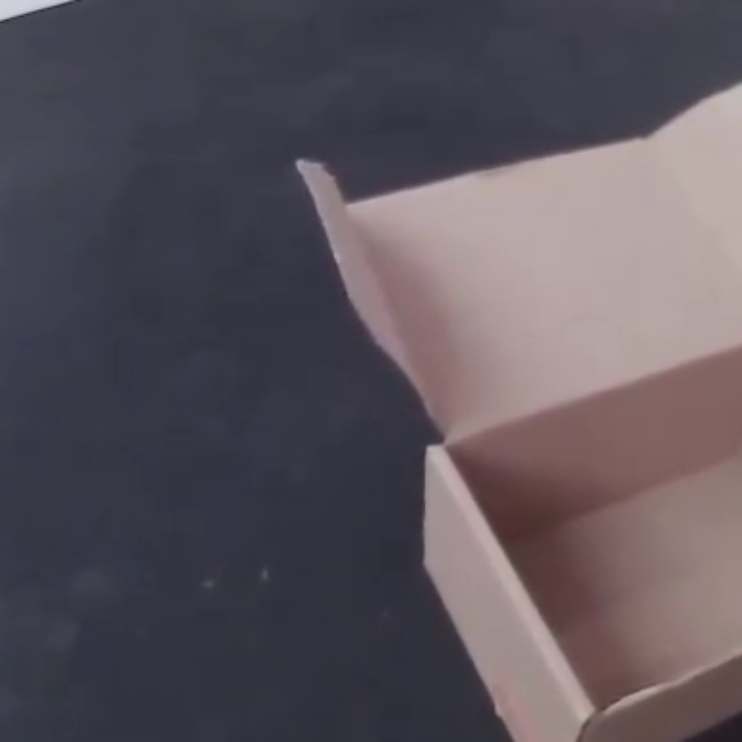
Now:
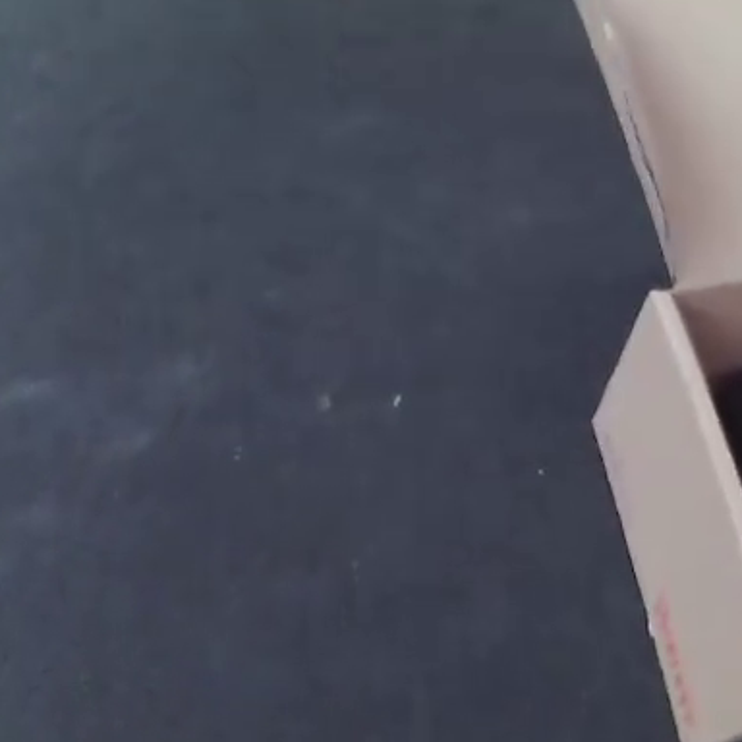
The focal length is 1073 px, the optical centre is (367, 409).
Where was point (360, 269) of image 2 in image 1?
[223, 481]
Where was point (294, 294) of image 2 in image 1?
[175, 509]
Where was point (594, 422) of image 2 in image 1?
[424, 564]
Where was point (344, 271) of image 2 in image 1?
[211, 485]
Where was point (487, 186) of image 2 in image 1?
[316, 397]
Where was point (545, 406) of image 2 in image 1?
[384, 560]
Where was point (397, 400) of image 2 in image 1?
[265, 575]
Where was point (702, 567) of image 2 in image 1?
[509, 646]
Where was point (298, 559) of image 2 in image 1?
[207, 706]
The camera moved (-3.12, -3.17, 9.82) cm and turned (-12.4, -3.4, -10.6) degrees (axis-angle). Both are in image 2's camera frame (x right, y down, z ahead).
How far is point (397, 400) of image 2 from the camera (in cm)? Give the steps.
Match in image 1: (265, 575)
Lens distortion: small
With the camera's turn undone = (265, 575) rotated by (12.4, 3.4, 10.6) degrees = (322, 327)
Disparity in x = 322 − 397 = -75 px
Pixels from centre = 322 − 367 = -45 px
Depth = (focal length × move right − pixels from centre × move ahead) / disparity = (1073 × (-3.12) − (-45) × 9.82) / (-75) = (-3347.76 − (-441.9)) / (-75) = -2905.86 / (-75) = 38.7 cm
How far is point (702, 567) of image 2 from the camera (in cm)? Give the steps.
Match in image 1: (509, 646)
Lens distortion: too large to triangulate
Depth by eye ≈ 29.5 cm
